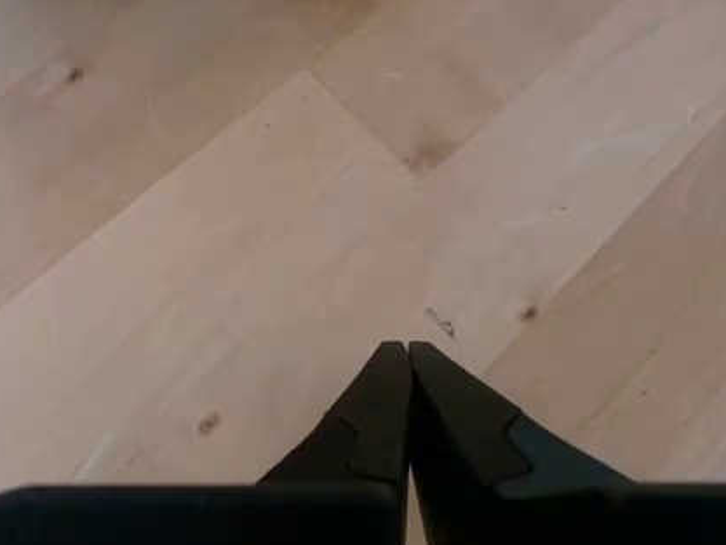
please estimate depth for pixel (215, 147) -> Roughly 6.0 inches.
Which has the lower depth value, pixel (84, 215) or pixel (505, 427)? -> Pixel (505, 427).
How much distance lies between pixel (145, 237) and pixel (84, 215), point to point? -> Roughly 0.7 inches.
